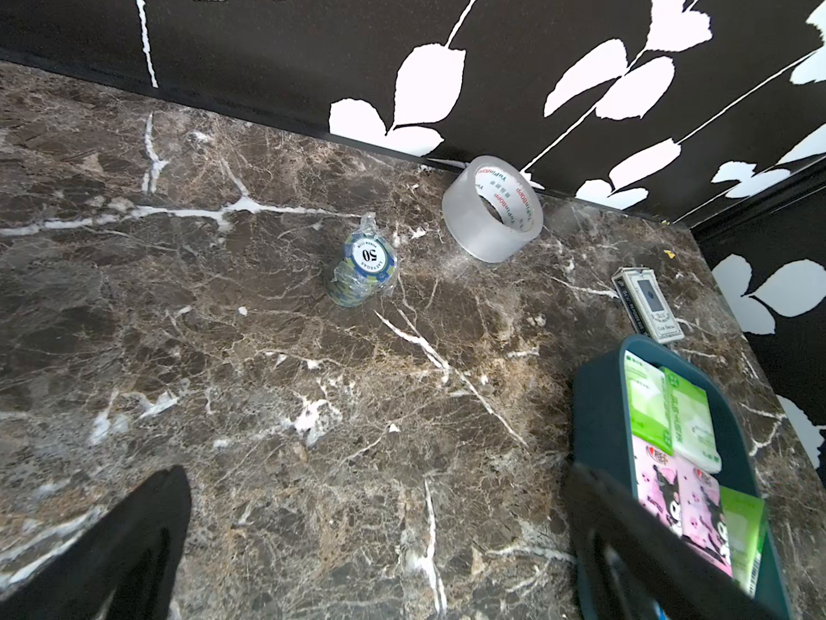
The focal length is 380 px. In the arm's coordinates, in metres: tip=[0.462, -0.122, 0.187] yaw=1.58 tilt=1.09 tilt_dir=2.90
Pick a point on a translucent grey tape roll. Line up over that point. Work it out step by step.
Translucent grey tape roll: pixel (490, 180)
Where the gripper would land: (262, 509)
Error right in the image ≈ 0.194 m
Error up in the image ≈ 0.300 m
Image right, in the arm's axes = (cos(yaw), sin(yaw)) = (cos(1.58), sin(1.58)) = (-0.009, 1.000)
Image up, in the arm's axes = (-sin(yaw), cos(yaw)) = (-1.000, -0.009)
Move = error right × image right + error up × image up = 0.194 × (-0.009, 1.000) + 0.300 × (-1.000, -0.009) = (-0.302, 0.191) m
New position = tip + move = (0.462, -0.122) + (-0.302, 0.191) = (0.160, 0.069) m
Length of the move = √((-0.302)² + 0.191²) = 0.357 m
Lined up to begin with (within 0.02 m)? 0.357 ≥ 0.02, so no
